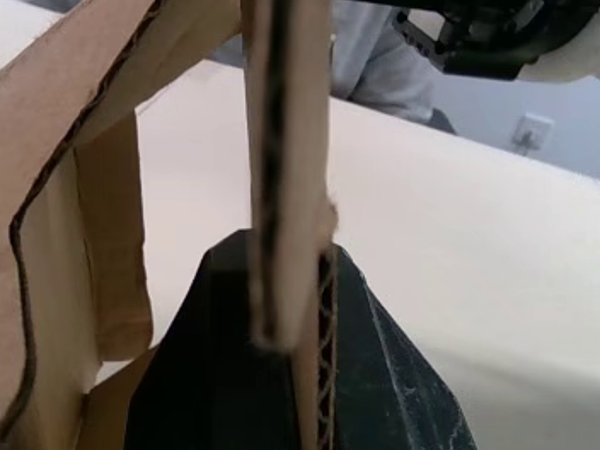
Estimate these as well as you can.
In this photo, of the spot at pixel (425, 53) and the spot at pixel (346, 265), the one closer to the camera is the spot at pixel (346, 265).
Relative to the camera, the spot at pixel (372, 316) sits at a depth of 74 millimetres.
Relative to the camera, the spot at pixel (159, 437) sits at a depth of 60 millimetres.
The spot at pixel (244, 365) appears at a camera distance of 67 millimetres.
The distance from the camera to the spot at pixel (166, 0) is 63 millimetres.
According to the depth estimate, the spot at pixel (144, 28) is 60 millimetres from the camera.
